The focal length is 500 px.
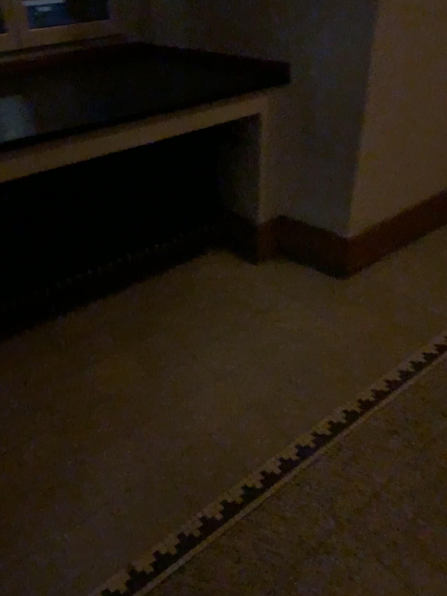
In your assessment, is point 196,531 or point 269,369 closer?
point 196,531

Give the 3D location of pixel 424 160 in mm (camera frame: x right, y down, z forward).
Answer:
(1011, -691, 2518)

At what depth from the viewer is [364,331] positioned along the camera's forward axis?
7.17ft

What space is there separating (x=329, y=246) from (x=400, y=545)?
1443mm

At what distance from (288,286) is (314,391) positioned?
0.70 metres

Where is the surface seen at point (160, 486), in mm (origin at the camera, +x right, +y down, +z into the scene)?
(-200, 597, 1601)

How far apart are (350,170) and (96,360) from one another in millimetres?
1390

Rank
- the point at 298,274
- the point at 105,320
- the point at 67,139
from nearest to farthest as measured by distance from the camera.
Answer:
1. the point at 67,139
2. the point at 105,320
3. the point at 298,274

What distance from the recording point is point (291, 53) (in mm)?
2199

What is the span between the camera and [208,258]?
2.72 metres

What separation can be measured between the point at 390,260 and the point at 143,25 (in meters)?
1.82

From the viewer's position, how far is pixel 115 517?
1.52m

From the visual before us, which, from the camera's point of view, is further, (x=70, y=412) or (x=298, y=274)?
(x=298, y=274)

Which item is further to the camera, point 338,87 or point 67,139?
point 338,87

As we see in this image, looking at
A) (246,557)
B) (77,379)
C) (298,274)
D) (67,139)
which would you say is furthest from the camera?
(298,274)

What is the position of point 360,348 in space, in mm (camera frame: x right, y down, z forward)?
(570, 211, 2100)

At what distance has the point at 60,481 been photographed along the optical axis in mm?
1624

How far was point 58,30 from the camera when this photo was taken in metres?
2.46

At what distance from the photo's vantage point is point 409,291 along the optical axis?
2.43 meters

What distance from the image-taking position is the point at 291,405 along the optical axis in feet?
6.10

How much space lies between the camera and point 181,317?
2.30 m

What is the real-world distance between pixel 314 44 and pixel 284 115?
1.13 ft

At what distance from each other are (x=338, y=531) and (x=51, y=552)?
0.82 meters
